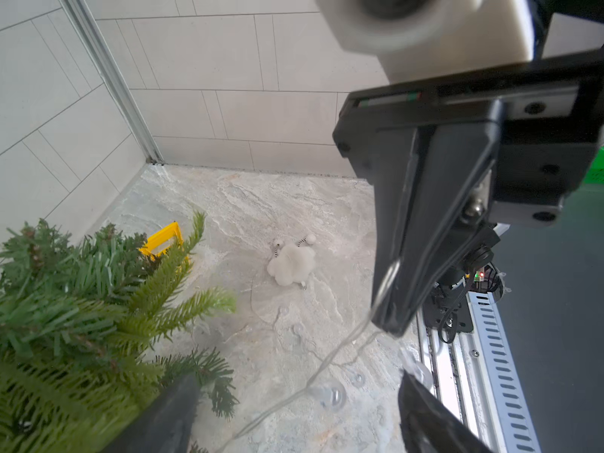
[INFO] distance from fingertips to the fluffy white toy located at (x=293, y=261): 15.6 inches.
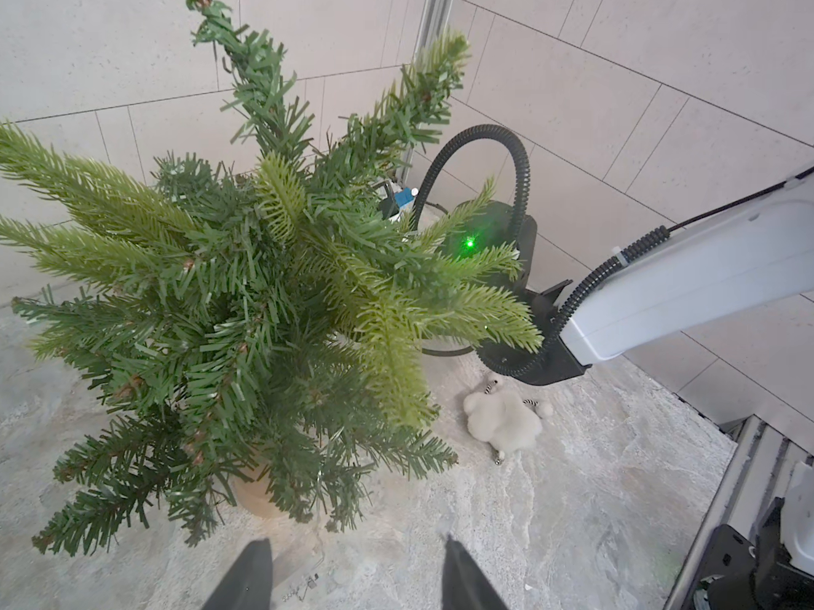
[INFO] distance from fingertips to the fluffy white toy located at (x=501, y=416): 17.4 inches.
